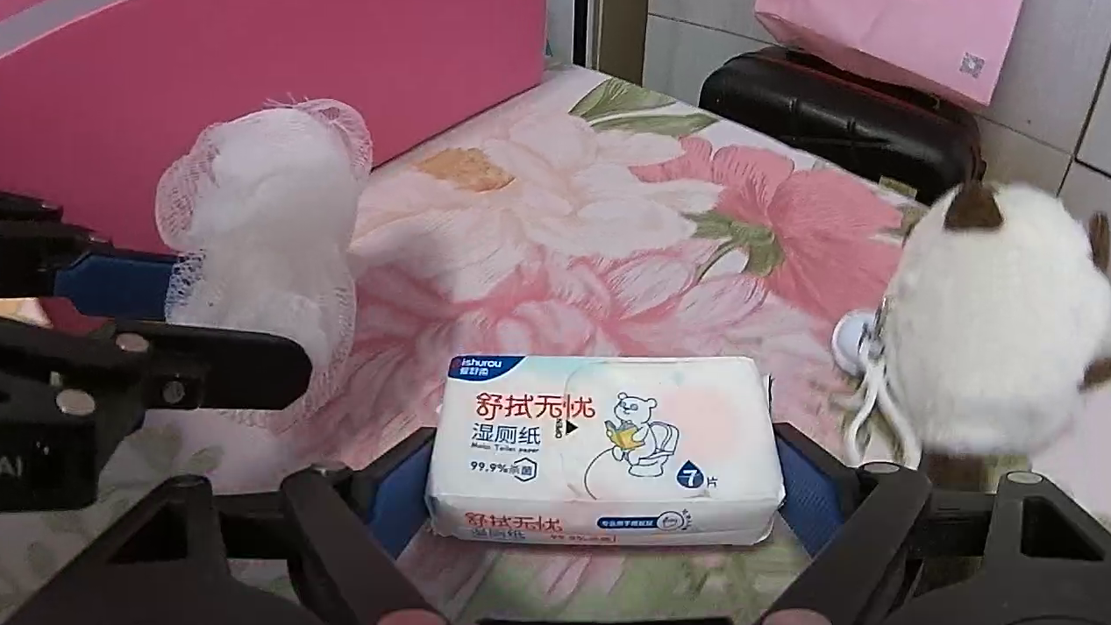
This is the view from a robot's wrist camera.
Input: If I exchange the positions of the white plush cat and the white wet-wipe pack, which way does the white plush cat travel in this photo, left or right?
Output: left
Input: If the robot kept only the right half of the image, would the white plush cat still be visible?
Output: yes
